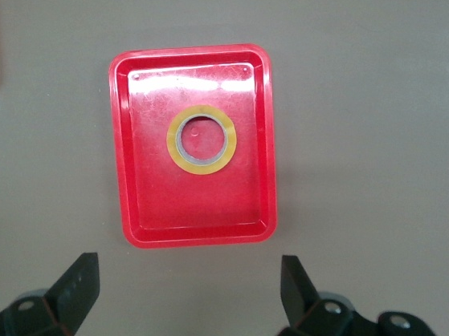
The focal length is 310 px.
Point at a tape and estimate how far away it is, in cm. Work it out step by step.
Pixel: (196, 166)
Endpoints: (166, 139), (236, 139)
Span in pixels = 236 - 166 = 70 px
Real span ≈ 11.3 cm
Depth = focal length * real span / span in pixels = 310 * 11.3 / 70 = 50.0 cm
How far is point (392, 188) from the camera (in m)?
0.555
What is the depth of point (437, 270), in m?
0.571
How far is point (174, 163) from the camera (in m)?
0.550
